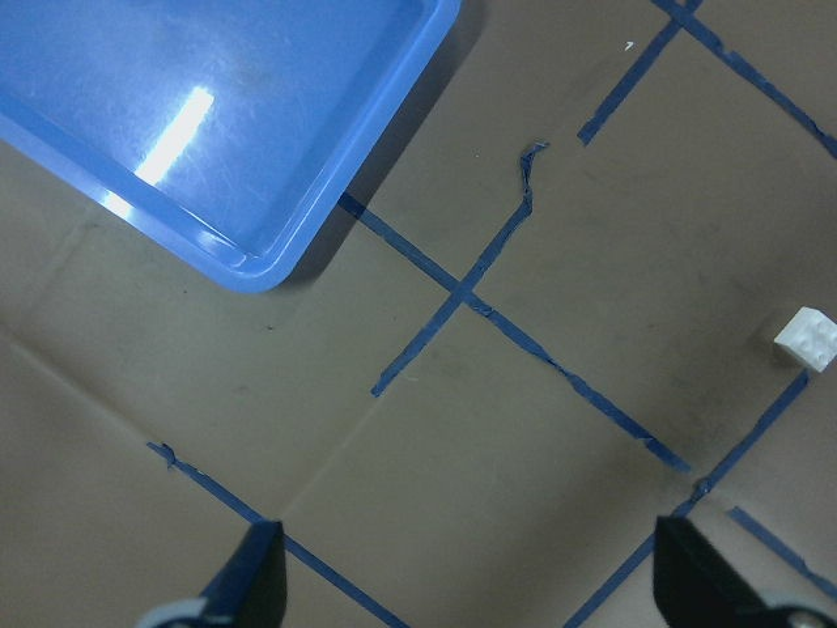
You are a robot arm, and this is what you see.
jaws-to-block at column 808, row 338 translation	Right: 25.4 cm, up: 1.2 cm, forward: 26.1 cm.
